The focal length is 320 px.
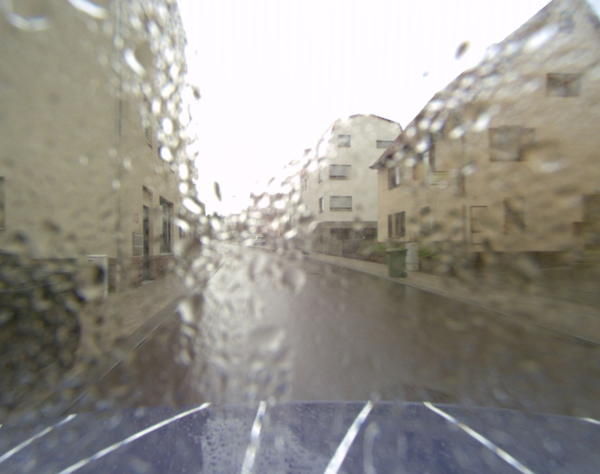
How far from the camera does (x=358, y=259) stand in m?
20.8

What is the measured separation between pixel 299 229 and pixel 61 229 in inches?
1209

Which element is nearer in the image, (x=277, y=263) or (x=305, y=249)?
(x=277, y=263)

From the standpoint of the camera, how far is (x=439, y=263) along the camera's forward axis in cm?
1220

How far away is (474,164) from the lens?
12.5 meters

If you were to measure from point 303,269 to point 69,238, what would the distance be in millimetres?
10647

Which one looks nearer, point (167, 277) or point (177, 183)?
point (167, 277)

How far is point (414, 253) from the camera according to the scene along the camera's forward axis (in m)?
13.8

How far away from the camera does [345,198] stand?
97.1 ft

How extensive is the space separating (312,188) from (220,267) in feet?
57.2

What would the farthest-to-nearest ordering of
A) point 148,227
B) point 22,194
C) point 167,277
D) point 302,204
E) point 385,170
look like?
point 302,204 > point 385,170 > point 167,277 > point 148,227 > point 22,194

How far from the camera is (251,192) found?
7666cm

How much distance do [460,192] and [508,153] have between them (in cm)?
220

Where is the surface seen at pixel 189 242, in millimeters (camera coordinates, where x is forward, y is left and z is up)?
(17670, 6468, -304)

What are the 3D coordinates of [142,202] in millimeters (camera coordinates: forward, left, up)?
(10031, 5258, 1130)

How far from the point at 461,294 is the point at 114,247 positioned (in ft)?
32.0

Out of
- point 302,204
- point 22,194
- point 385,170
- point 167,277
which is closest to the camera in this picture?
point 22,194

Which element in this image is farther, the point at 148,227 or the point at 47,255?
the point at 148,227

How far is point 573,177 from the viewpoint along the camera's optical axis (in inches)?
519

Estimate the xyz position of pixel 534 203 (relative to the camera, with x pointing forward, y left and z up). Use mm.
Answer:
(12857, -8481, 1220)

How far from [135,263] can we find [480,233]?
12.0m

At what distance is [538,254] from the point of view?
12.8 m

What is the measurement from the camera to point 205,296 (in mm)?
8916
